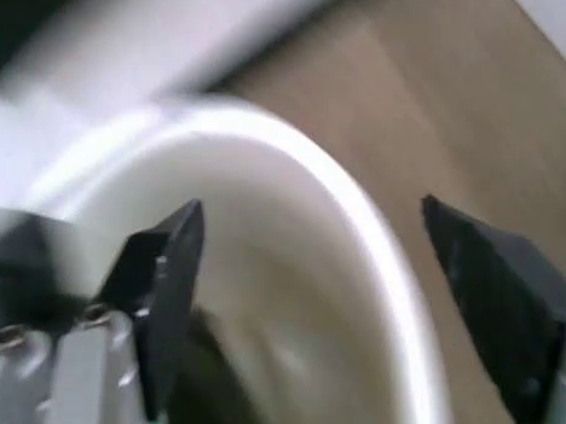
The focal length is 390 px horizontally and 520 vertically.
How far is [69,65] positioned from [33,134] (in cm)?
8.8

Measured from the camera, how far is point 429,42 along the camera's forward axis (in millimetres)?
439

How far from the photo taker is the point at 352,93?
1.464 ft

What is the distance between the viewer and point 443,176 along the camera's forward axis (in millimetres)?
401

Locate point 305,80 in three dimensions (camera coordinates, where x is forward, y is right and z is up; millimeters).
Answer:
(464, 26, 116)

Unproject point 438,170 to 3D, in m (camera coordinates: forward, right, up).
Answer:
(0.403, 0.158, 0.031)

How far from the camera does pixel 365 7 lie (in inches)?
18.45

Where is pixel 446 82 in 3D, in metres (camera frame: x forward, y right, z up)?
(0.423, 0.175, 0.103)

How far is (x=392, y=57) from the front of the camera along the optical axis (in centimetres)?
44.5

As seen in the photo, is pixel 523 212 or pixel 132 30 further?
pixel 132 30

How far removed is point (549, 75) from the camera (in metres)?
0.400

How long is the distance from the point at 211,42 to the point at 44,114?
0.763 ft

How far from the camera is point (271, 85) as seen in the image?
473 mm

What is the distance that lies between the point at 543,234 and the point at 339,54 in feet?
0.827

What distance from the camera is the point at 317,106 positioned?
452 mm

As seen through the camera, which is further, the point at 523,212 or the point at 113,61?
the point at 113,61

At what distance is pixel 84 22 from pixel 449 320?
1.599 ft

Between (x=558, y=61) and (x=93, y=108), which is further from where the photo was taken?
(x=93, y=108)

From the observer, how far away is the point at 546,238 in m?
0.367

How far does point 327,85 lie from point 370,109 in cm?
5.6

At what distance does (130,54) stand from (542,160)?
1.610 feet
